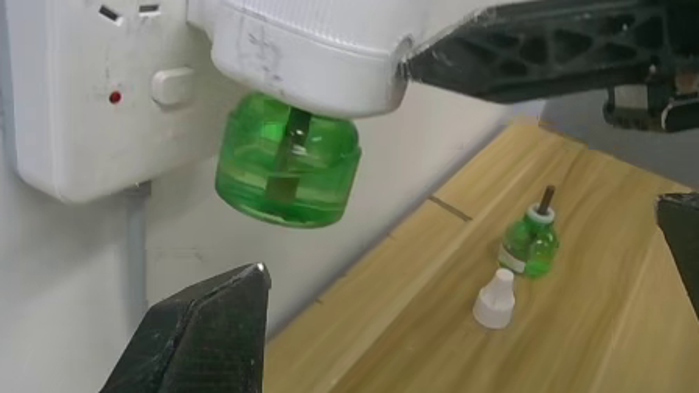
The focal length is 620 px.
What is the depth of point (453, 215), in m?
0.500
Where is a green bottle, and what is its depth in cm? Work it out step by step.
Position in the image: (286, 169)
Opposite edges: (223, 145), (352, 184)
Apparent size = sqrt((352 - 223)^2 + (184 - 145)^2) = 135 px
Real size ≈ 3.9 cm
Distance from the camera = focal length * real size / apparent size = 620 * 3.9 / 135 = 17.9 cm
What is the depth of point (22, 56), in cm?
15.2
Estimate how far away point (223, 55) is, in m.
0.162
